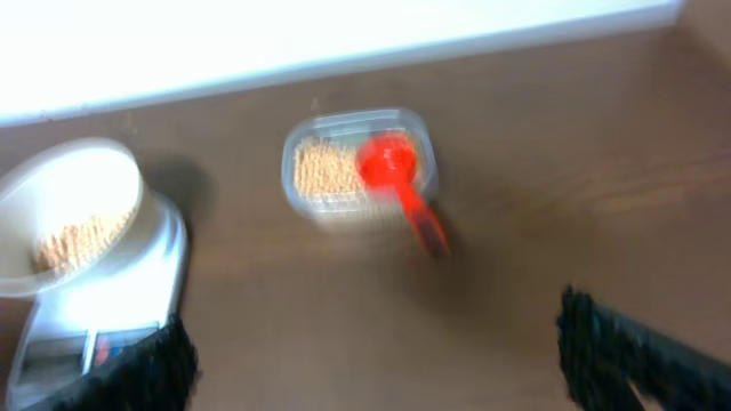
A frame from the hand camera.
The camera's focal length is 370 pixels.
The off-center distance of the scale at <93, 317> from the gripper centerline is 28.0 centimetres to the left.
The off-center distance of the scoop at <386, 159> from the gripper centerline is 2.4 centimetres to the right.
In the gripper's forward direction, the gap from the tips to the scale at <93, 317> measures 22.3 centimetres.
